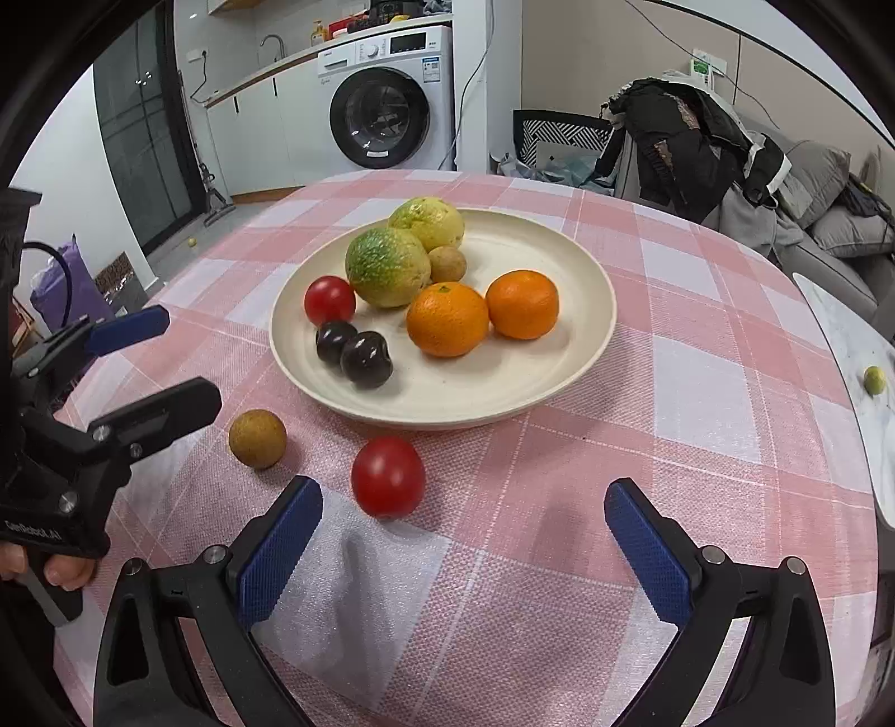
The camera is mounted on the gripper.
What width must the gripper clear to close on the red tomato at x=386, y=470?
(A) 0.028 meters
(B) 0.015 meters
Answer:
(A)
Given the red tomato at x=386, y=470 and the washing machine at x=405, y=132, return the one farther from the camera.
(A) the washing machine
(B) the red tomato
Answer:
(A)
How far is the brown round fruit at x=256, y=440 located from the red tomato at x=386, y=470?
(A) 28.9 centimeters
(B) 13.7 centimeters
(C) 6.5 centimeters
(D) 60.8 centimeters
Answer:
(C)
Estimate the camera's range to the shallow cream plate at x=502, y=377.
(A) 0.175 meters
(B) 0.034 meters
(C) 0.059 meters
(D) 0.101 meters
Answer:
(A)
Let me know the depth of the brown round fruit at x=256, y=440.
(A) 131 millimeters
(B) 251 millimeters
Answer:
(A)
